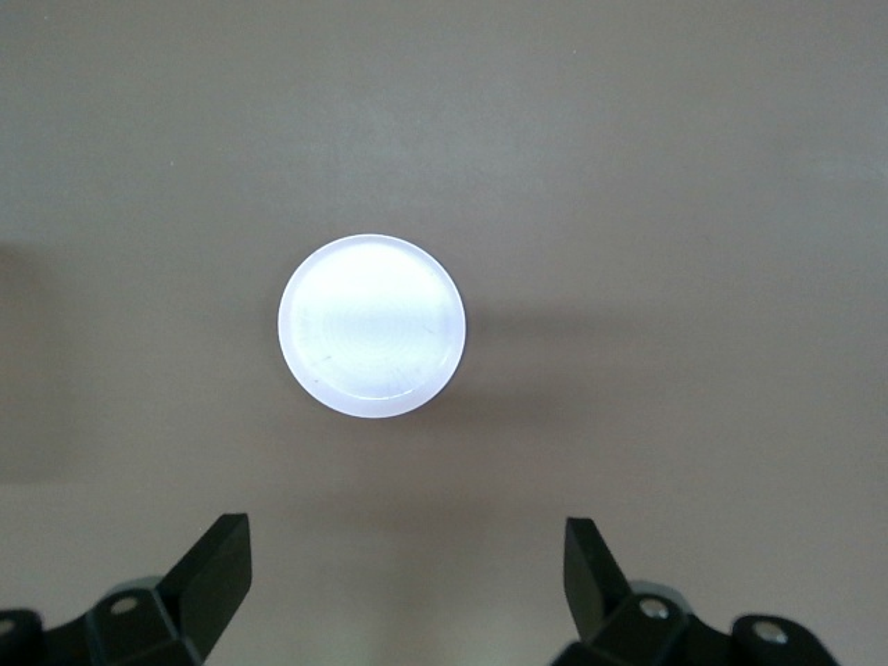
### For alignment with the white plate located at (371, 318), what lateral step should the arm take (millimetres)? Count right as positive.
-62

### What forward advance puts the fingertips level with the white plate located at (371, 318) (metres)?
0.383

